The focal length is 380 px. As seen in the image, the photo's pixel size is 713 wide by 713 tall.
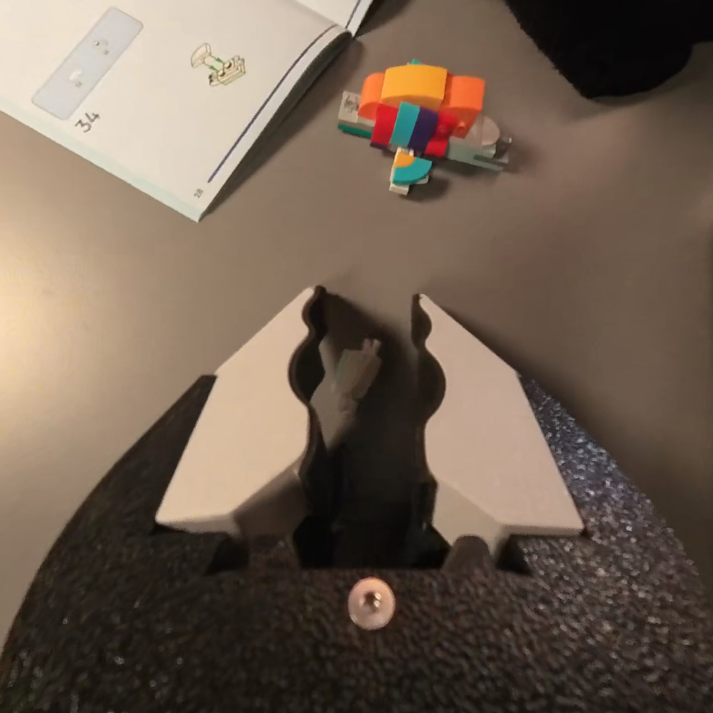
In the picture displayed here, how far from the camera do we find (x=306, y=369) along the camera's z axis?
0.338 ft

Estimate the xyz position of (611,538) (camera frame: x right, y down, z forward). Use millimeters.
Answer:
(40, 29, 62)

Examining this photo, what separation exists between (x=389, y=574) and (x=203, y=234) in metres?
0.144

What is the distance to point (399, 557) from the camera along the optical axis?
5.37 inches

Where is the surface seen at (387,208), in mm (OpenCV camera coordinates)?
(14, -67, 167)

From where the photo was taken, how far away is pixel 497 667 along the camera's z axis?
1.81 inches

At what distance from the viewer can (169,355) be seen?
0.142 meters

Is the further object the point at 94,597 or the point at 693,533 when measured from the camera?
the point at 693,533

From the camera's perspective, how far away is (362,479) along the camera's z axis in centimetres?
14.0

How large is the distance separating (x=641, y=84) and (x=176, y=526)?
11.44 inches

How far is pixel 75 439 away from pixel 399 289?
12.7 centimetres

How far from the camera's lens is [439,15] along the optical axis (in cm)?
19.7

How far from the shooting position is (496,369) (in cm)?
9.6

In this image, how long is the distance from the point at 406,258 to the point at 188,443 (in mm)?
117

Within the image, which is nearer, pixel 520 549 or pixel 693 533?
pixel 520 549

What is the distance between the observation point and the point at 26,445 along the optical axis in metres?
0.130

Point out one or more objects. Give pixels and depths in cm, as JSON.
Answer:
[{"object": "open instruction booklet", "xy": [132, 2], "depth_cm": 16.4}, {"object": "colourful lego build", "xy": [425, 121], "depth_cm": 15.2}, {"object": "grey table", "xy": [58, 324], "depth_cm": 14.0}]
